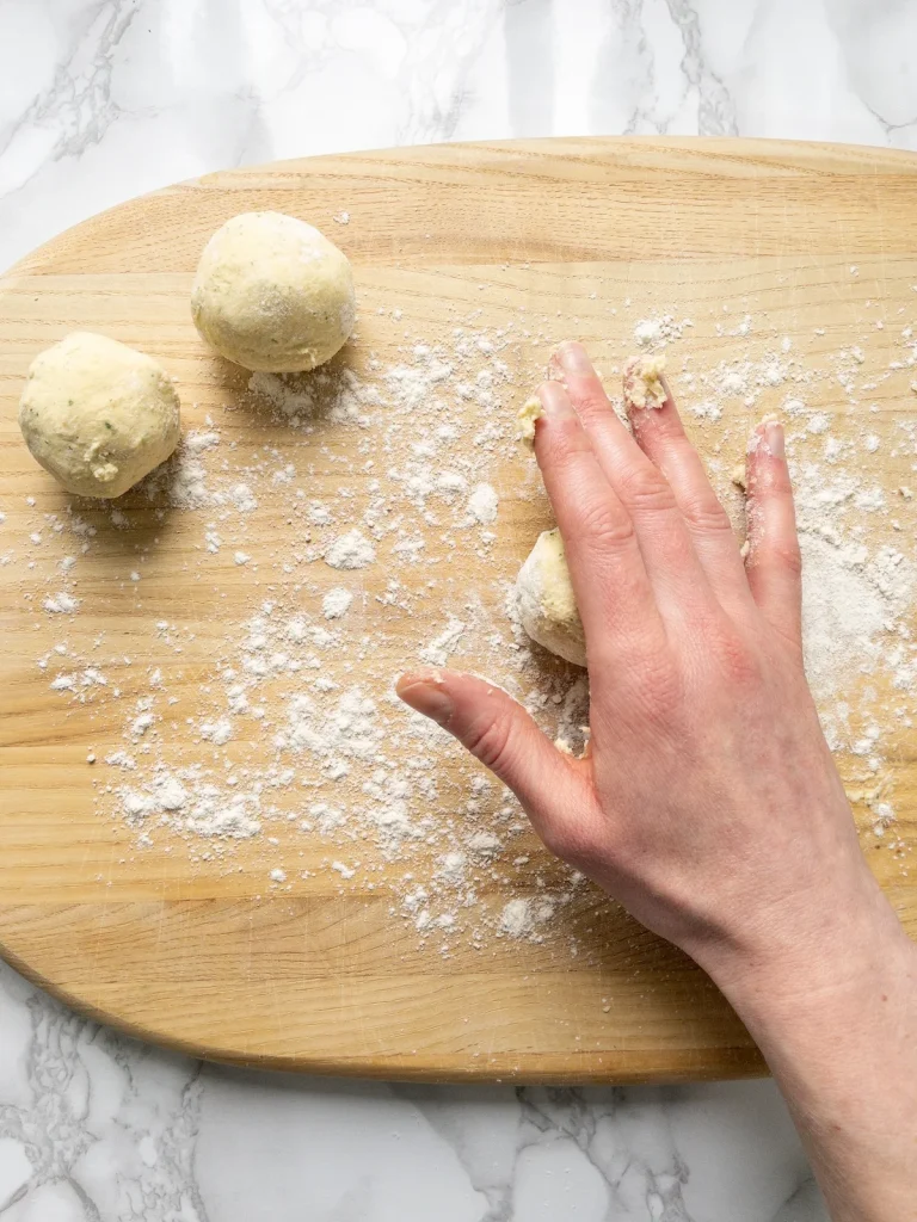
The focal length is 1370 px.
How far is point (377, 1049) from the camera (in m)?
0.41
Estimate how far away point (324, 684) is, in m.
0.42
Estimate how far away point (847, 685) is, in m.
0.43
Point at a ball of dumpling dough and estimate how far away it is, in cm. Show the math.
Pixel: (98, 414)
Edges: (45, 351), (148, 473)
Size in pixels = sqrt((148 - 45)^2 + (473 - 351)^2) = 160 px
Physical size: about 4.6 cm
Distance from the camera = focal length * physical size / size in pixels = 1370 * 4.6 / 160 = 39.4 cm
